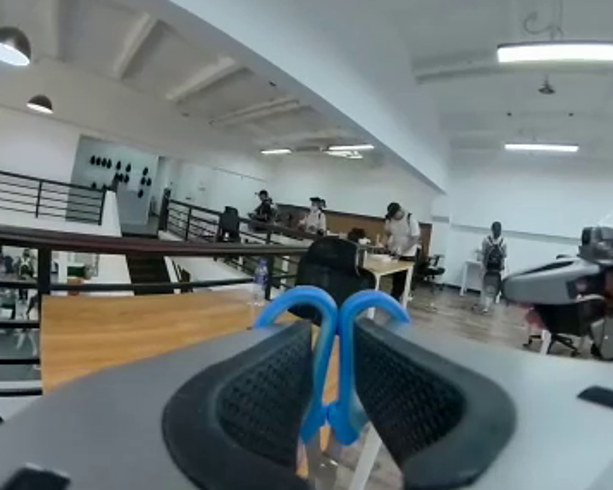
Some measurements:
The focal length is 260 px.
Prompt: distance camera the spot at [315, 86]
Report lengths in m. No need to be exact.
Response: 1.7 metres

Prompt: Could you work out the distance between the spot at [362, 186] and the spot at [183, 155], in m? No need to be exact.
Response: 4.5 metres

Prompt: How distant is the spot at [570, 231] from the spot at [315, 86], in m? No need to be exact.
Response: 5.5 metres

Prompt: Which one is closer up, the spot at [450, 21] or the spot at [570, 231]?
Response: The spot at [450, 21]

